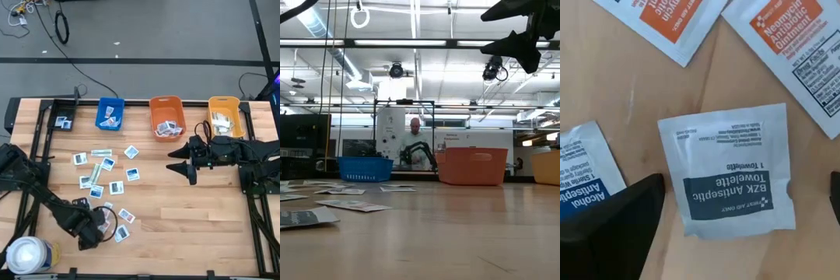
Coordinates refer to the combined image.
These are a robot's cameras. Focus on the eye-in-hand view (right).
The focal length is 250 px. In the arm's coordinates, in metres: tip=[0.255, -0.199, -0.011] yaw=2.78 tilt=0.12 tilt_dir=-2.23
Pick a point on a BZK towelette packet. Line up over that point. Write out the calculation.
BZK towelette packet: pixel (728, 171)
Spot straight below the gripper: (749, 186)
Offset right in the image ≈ -0.009 m
Offset up in the image ≈ 0.009 m
Image right, in the arm's axes = (cos(yaw), sin(yaw)) = (cos(2.78), sin(2.78)) = (-0.935, 0.354)
Image up, in the arm's axes = (-sin(yaw), cos(yaw)) = (-0.354, -0.935)
Move = offset right * image right + offset up * image up = -0.009 * (-0.935, 0.354) + 0.009 * (-0.354, -0.935) = (0.005, -0.012) m
Goal = tip + move = (0.255, -0.199) + (0.005, -0.012) = (0.260, -0.211) m
Distance to move = sqrt(0.005^2 + (-0.012)^2) = 0.013 m
Lined up before moving (within 0.02 m)? 0.013 < 0.02, so yes
